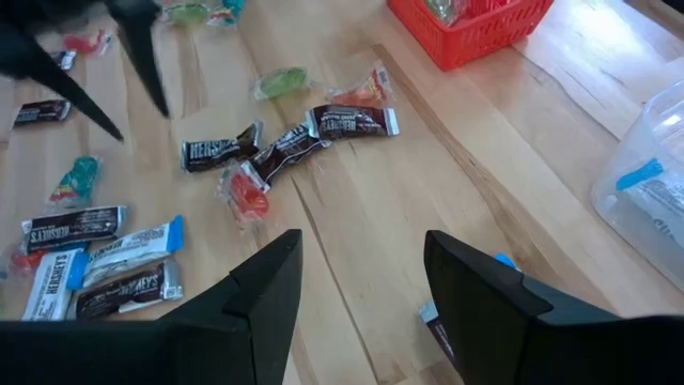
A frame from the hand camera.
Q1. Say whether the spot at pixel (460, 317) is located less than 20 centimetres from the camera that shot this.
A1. Yes.

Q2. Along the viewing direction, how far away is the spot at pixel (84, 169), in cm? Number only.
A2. 31.2

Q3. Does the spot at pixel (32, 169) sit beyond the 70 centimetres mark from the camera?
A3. No.

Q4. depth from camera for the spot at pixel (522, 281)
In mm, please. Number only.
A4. 73

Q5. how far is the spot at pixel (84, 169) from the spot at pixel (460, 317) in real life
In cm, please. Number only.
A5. 35.0

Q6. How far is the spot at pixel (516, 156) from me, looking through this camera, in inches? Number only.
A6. 10.1

